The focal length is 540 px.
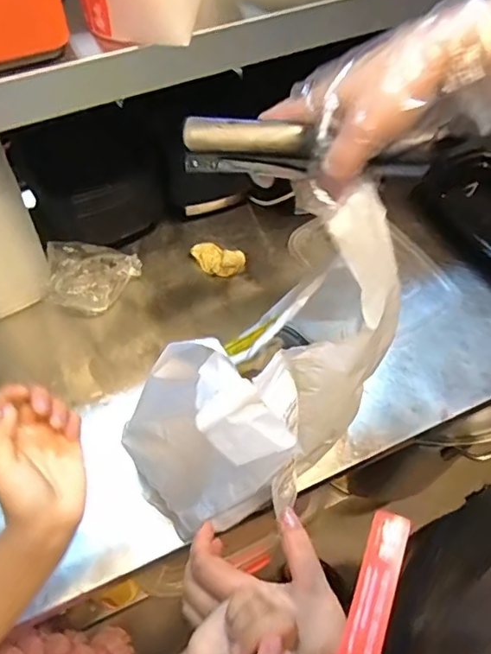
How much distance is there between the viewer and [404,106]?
1.063 ft

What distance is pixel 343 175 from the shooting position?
0.345 metres

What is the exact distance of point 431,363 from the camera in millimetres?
623

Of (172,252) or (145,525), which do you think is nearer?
(145,525)

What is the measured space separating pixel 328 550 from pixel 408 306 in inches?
28.57

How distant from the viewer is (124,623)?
0.955m

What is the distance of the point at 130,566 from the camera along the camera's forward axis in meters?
0.496

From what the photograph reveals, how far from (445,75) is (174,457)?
1.062 feet

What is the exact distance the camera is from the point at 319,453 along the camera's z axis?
19.85 inches

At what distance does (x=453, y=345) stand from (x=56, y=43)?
1.640 ft

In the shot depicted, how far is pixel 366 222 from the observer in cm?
38.9

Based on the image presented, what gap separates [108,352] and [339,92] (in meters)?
0.377

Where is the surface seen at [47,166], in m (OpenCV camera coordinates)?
(-0.223, -0.179, 0.611)

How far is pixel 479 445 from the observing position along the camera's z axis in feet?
2.713

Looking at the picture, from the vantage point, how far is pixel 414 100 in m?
0.321

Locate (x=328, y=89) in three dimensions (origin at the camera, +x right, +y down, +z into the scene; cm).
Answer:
(5.1, -14.7, 34.8)

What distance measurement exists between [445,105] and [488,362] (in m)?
0.362

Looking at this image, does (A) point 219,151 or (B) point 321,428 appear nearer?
(A) point 219,151

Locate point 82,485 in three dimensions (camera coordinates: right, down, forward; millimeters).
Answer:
(-110, 107, 359)

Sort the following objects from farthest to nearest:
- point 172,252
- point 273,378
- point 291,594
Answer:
point 172,252 > point 273,378 > point 291,594

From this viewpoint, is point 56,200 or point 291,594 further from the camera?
point 56,200

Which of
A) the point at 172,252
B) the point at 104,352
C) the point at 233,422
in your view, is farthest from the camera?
the point at 172,252

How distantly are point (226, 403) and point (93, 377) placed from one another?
32.7cm
